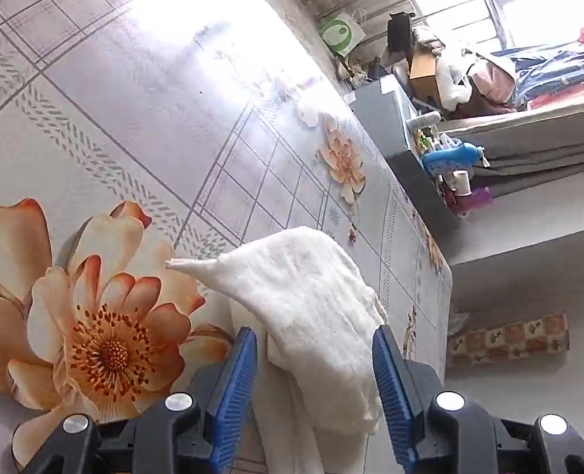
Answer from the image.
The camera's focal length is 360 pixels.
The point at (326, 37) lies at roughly 1.854m from the camera.
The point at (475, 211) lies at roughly 1.417m from the camera.
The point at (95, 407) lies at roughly 0.100m from the camera.
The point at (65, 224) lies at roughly 0.111m from the camera.
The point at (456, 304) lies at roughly 1.575m from the camera.
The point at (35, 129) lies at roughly 0.105m from the camera.
